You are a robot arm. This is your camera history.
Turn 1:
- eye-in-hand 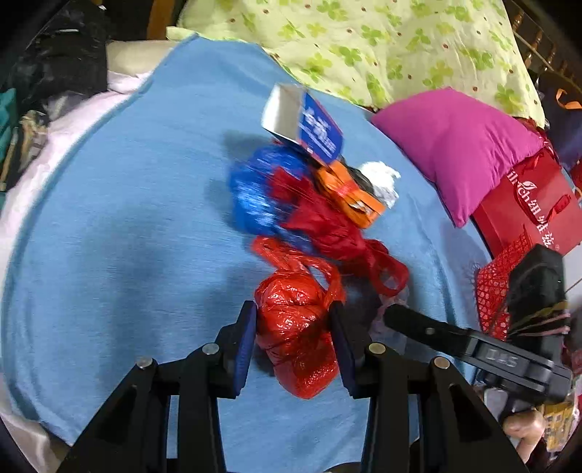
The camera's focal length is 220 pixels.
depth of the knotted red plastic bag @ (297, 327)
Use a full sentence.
The knotted red plastic bag @ (297, 327) is at a depth of 4.3 inches.
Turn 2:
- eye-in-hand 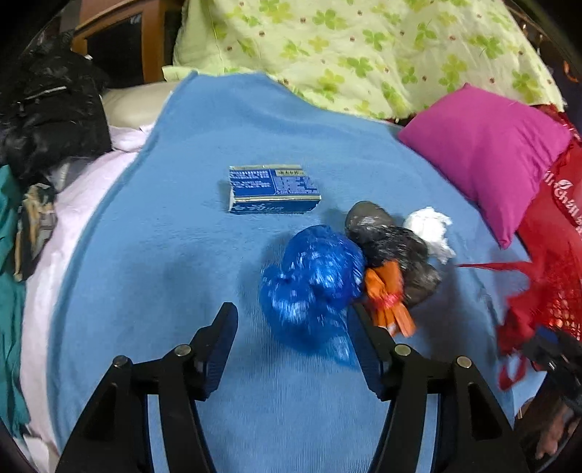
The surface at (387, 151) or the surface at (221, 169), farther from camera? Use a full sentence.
Given the surface at (387, 151) and the surface at (221, 169), the farther one from the lens is the surface at (387, 151).
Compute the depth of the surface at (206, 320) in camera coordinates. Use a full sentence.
The depth at the surface at (206, 320) is 6.7 inches.
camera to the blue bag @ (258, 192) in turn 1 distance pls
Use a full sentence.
The blue bag @ (258, 192) in turn 1 is at a depth of 6.5 inches.
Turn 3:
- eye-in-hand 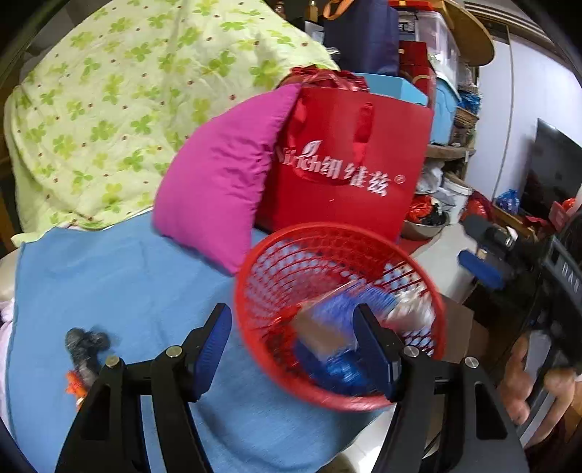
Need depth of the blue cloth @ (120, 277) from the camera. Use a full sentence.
The depth at the blue cloth @ (120, 277) is 15.1 inches.
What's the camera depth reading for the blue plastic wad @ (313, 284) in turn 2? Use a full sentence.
The range from the camera to the blue plastic wad @ (313, 284) in turn 2 is 5.9 inches.
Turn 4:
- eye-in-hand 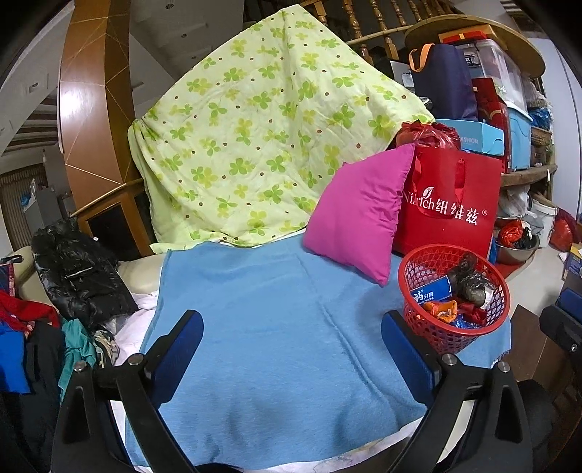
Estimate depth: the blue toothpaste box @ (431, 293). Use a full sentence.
The distance between the lens and the blue toothpaste box @ (431, 293) is 13.6 inches.
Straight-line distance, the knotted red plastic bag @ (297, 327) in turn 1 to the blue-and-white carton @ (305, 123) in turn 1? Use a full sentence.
The vector from the knotted red plastic bag @ (297, 327) in turn 1 to the blue-and-white carton @ (305, 123) in turn 1 has a length of 5.9 inches.
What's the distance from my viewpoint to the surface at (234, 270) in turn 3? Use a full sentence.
The estimated depth of the surface at (234, 270) in turn 3 from the camera is 15.7 inches.
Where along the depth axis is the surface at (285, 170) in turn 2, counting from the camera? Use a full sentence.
The surface at (285, 170) in turn 2 lies at roughly 9.5 inches from the camera.
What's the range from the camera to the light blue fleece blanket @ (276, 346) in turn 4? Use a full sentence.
Measured from the camera, the light blue fleece blanket @ (276, 346) in turn 4 is 17.7 inches away.
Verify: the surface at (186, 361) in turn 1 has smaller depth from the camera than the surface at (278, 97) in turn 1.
Yep
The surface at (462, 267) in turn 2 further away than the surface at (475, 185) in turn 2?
Nope
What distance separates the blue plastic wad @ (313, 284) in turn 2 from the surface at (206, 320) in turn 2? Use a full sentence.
The straight-line distance between the blue plastic wad @ (313, 284) in turn 2 and the surface at (206, 320) in turn 2 is 3.7 inches.
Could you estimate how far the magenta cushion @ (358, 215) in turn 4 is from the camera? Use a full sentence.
In camera coordinates, the magenta cushion @ (358, 215) in turn 4 has a depth of 22.6 inches.
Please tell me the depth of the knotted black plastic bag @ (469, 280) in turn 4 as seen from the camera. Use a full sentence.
The knotted black plastic bag @ (469, 280) in turn 4 appears at a camera distance of 11.9 inches.
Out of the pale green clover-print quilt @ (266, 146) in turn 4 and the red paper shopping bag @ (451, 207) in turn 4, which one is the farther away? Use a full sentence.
Between the pale green clover-print quilt @ (266, 146) in turn 4 and the red paper shopping bag @ (451, 207) in turn 4, the object deeper in the scene is the pale green clover-print quilt.
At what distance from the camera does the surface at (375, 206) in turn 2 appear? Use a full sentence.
The surface at (375, 206) in turn 2 sits 8.5 inches from the camera.
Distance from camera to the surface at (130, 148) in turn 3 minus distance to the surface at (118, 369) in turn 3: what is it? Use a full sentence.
Along the depth axis, the surface at (130, 148) in turn 3 lies beyond the surface at (118, 369) in turn 3 by 24.5 inches.
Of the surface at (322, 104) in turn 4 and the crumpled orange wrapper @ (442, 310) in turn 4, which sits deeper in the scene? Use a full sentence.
Comparing how far the surface at (322, 104) in turn 4 and the crumpled orange wrapper @ (442, 310) in turn 4 are from the camera, the farther is the surface at (322, 104) in turn 4.
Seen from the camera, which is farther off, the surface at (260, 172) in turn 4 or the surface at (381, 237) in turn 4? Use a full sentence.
Of the two, the surface at (260, 172) in turn 4 and the surface at (381, 237) in turn 4, the farther is the surface at (260, 172) in turn 4.
